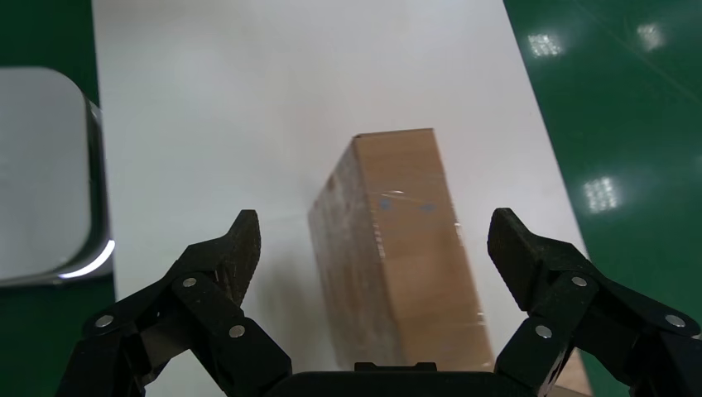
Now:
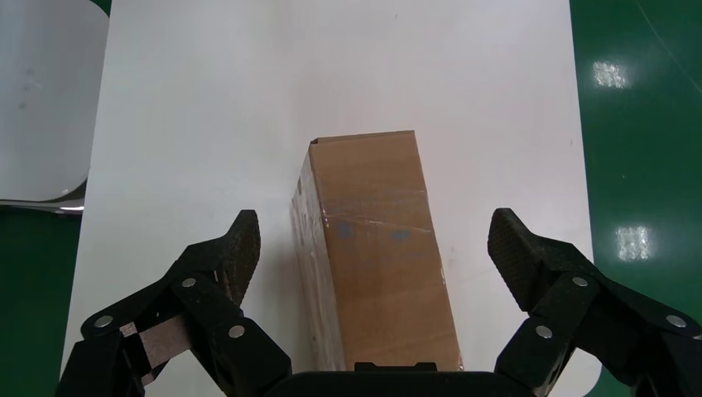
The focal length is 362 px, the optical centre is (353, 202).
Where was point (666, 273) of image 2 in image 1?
[635, 213]
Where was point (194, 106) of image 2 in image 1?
[197, 148]
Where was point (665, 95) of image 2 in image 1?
[597, 55]
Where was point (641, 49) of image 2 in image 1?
[568, 17]
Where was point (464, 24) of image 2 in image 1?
[418, 29]
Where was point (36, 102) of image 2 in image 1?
[17, 177]
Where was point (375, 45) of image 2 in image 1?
[345, 62]
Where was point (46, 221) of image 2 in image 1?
[41, 294]
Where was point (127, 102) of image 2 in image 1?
[135, 157]
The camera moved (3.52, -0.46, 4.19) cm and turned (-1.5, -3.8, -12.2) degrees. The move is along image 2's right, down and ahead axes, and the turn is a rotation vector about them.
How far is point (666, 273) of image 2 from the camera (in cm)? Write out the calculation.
Same point in image 1: (635, 213)
Lens distortion: small
With the camera's turn undone = (635, 213) rotated by (1.5, 3.8, 12.2) degrees = (666, 269)
Disparity in y = 269 - 273 = -4 px, too small to triangulate
Estimated depth: about 119.3 cm
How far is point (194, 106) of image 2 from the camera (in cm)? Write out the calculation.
Same point in image 1: (197, 148)
Lens distortion: small
With the camera's turn undone = (197, 148) rotated by (1.5, 3.8, 12.2) degrees = (239, 111)
Disparity in x = 239 - 194 = 45 px
Pixels from centre = 239 - 353 = -114 px
Depth = (focal length * move right - pixels from centre * move ahead) / disparity = (362 * 3.52 - (-114) * 4.19) / 45 = (1274.24 - (-477.66)) / 45 = 1751.9 / 45 = 38.9 cm
